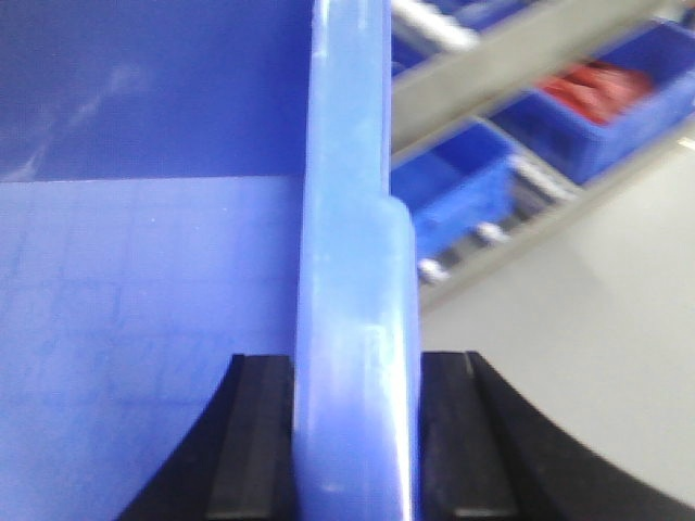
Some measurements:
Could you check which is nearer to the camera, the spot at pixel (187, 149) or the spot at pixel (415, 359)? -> the spot at pixel (415, 359)
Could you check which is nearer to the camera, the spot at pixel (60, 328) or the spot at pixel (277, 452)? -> the spot at pixel (277, 452)
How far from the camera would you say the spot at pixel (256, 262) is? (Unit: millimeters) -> 292mm
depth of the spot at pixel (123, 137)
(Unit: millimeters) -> 290mm
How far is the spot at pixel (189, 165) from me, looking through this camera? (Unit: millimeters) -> 308mm
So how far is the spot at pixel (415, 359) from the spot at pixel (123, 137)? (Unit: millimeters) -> 242mm
